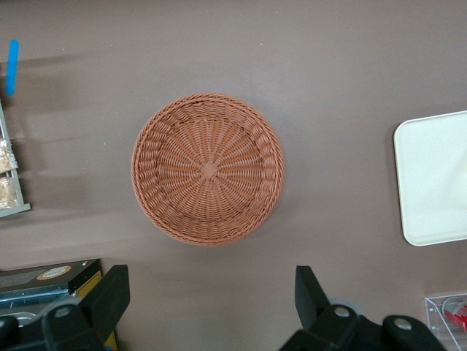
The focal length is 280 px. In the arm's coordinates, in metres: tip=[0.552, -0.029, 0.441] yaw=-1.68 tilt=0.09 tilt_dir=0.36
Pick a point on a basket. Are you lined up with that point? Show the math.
Basket: pixel (208, 160)
Where the gripper would land: (236, 187)
Gap right in the image ≈ -0.058 m
Gap up in the image ≈ 0.055 m
Image right, in the arm's axes = (cos(yaw), sin(yaw)) = (cos(-1.68), sin(-1.68)) = (-0.109, -0.994)
Image up, in the arm's axes = (-sin(yaw), cos(yaw)) = (0.994, -0.109)
Move = gap right · image right + gap up · image up = -0.058 · (-0.109, -0.994) + 0.055 · (0.994, -0.109) = (0.061, 0.052) m
Goal = tip + move = (0.552, -0.029) + (0.061, 0.052) = (0.613, 0.023) m
Distance to move = √(0.061² + 0.052²) = 0.080 m
Lined up (within 0.02 m)? 0.080 ≥ 0.02, so no
